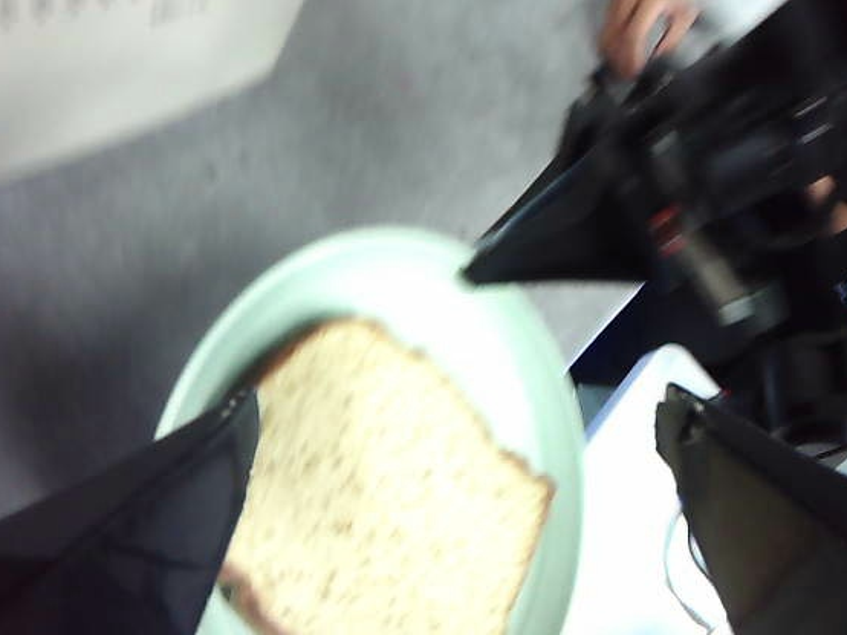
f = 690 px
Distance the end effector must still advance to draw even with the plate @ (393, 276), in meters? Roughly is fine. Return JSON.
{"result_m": 0.11}
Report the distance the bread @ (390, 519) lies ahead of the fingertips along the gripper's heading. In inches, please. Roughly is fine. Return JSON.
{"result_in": 1}
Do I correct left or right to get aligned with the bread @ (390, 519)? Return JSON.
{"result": "left"}
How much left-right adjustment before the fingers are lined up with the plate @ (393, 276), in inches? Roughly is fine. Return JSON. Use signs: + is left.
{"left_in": 1}
